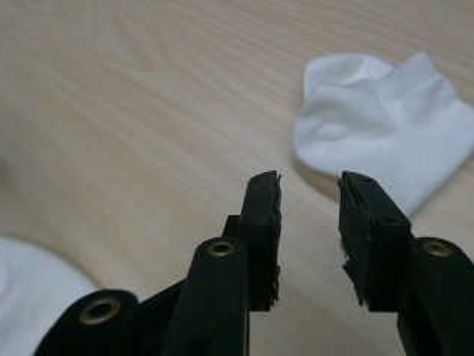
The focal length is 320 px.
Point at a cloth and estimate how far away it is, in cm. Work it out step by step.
Location: (387, 126)
Opposite edges: (315, 59), (440, 184)
Size in pixels = sqrt((440 - 315)^2 + (184 - 59)^2) = 177 px
Real size ≈ 10.1 cm
Depth = focal length * real size / size in pixels = 320 * 10.1 / 177 = 18.3 cm
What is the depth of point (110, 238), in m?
0.163
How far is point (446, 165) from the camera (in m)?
0.166
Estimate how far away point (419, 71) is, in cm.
18.0
